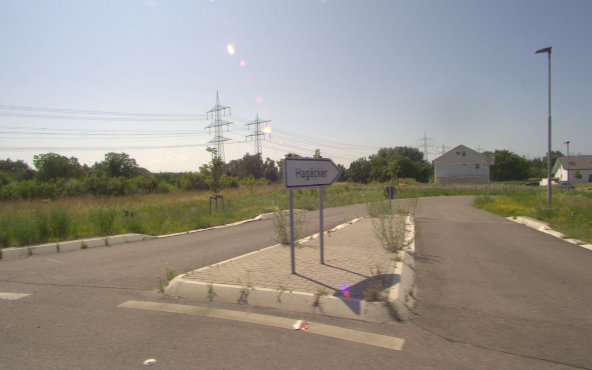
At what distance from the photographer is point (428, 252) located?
7499mm

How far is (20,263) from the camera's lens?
6724mm

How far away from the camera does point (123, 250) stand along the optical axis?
7.99 metres

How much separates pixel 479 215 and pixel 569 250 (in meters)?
9.52

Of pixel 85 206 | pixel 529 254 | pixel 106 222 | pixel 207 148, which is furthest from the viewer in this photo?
pixel 85 206

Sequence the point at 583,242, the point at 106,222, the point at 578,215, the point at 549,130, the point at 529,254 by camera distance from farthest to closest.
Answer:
the point at 549,130
the point at 578,215
the point at 106,222
the point at 583,242
the point at 529,254

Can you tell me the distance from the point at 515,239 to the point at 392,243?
3.63 meters

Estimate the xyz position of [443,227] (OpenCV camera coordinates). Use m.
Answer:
(4.99, 1.38, 11.76)

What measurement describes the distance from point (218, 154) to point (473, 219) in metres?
13.5

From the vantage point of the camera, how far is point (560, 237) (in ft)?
30.8

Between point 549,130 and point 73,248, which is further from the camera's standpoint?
point 549,130

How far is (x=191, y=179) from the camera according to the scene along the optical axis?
66.1 metres

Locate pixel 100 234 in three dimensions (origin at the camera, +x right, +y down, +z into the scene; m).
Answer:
(-5.23, 1.28, 9.42)

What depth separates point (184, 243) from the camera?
28.8 feet

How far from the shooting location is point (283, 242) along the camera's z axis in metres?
7.93

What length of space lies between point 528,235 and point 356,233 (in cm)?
489

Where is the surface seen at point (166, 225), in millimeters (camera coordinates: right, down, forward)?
(-4178, 1262, 11379)

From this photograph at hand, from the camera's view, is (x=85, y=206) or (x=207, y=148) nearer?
(x=207, y=148)

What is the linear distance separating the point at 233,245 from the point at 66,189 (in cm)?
4555

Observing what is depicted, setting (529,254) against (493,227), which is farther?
(493,227)

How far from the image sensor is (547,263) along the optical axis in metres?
6.49

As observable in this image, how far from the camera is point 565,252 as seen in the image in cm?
743

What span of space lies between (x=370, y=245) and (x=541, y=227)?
674cm
